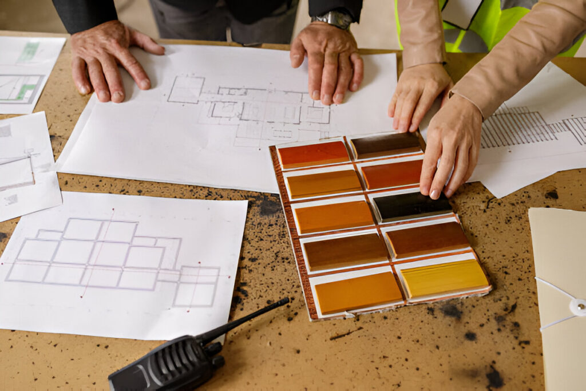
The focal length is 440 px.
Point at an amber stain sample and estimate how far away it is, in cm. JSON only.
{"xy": [444, 279], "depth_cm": 42.6}
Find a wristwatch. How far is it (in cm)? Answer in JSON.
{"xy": [335, 19], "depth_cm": 64.6}
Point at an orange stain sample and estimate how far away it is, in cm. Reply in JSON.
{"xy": [357, 293], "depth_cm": 41.5}
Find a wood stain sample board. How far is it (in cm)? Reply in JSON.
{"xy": [370, 226], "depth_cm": 46.1}
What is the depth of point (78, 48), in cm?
61.2
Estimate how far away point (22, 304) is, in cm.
40.8
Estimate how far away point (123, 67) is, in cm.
61.6
